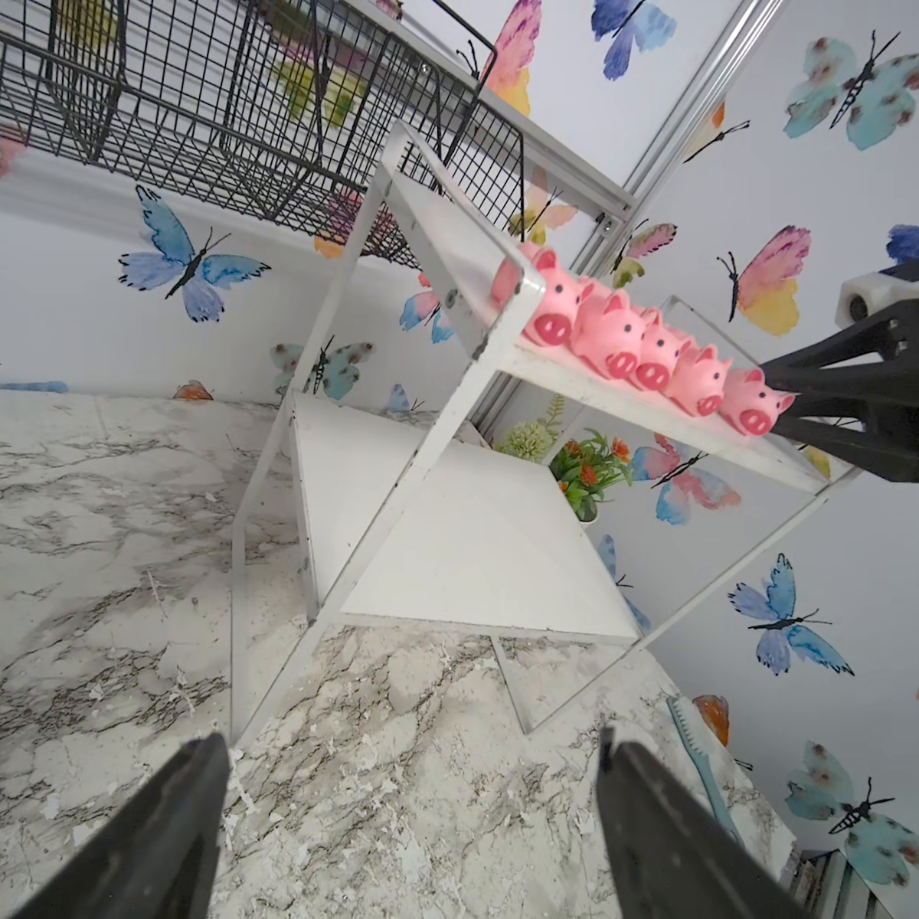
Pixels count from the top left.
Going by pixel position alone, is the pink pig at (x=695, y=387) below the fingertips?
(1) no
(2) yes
1
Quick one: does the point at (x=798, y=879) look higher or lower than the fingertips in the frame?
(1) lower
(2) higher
1
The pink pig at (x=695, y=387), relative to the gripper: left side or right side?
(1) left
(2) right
2
